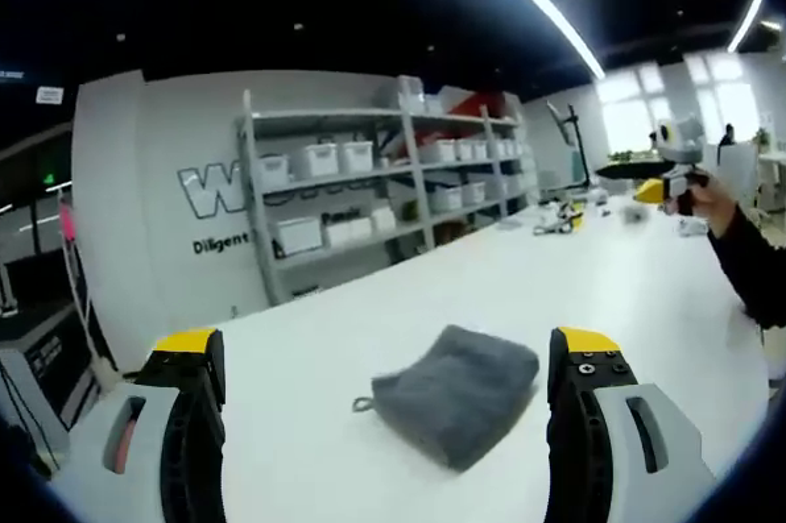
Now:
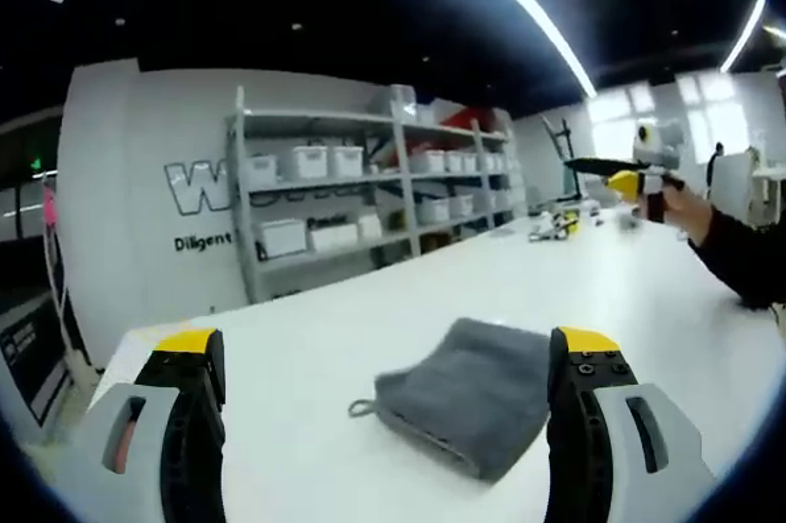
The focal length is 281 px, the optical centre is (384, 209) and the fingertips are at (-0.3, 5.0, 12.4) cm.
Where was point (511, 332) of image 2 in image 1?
[491, 340]
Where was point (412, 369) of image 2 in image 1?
[402, 373]
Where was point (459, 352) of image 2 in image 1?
[446, 358]
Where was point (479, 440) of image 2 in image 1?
[451, 434]
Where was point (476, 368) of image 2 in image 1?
[459, 372]
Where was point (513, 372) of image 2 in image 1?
[490, 376]
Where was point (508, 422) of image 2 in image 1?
[474, 418]
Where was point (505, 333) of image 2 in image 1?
[487, 341]
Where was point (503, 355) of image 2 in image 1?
[482, 360]
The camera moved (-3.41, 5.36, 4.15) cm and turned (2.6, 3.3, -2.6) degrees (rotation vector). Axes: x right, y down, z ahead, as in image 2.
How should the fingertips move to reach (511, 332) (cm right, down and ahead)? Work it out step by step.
Match in image 1: (491, 340)
Lens distortion: too large to triangulate
Estimated depth ≈ 30.4 cm
Right of the camera ≈ 16.0 cm
Down from the camera ≈ 15.6 cm
From the fingertips = (right, down, depth) - fingertips = (16.0, 15.6, 30.4) - (-0.3, 5.0, 12.4) = (16.3, 10.6, 18.0) cm
Between the fingers? no
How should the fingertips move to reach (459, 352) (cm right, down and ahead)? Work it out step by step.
Match in image 1: (446, 358)
Lens distortion: noticeable, but triangulation still works here
Without the rotation = (446, 358) rotated by (-2.6, -3.3, 2.6) degrees = (423, 375)
Shift in x = 423 - 459 = -36 px
Pixels from centre = 423 - 384 = 39 px
Depth = (focal length · move right - pixels from centre · move ahead) / shift = (281 · (-3.41) - 39 · 4.15) / (-36) = (-958.21 - 161.85) / (-36) = -1120.06 / (-36) = 31.1 cm
Right of the camera ≈ 9.5 cm
Down from the camera ≈ 18.0 cm
From the fingertips = (right, down, depth) - fingertips = (9.5, 18.0, 31.1) - (-0.3, 5.0, 12.4) = (9.8, 13.0, 18.7) cm
Between the fingers? no
